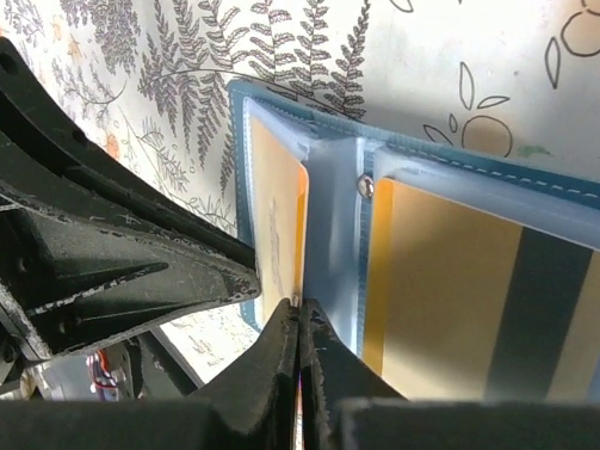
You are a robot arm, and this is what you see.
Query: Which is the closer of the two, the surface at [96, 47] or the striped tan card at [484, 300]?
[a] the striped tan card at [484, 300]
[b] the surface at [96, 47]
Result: a
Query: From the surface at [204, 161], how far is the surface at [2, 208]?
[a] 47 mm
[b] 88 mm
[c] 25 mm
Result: b
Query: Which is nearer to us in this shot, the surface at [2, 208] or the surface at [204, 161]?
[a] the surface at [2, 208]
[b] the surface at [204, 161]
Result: a
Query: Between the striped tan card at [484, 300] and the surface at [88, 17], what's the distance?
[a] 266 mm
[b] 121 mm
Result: a
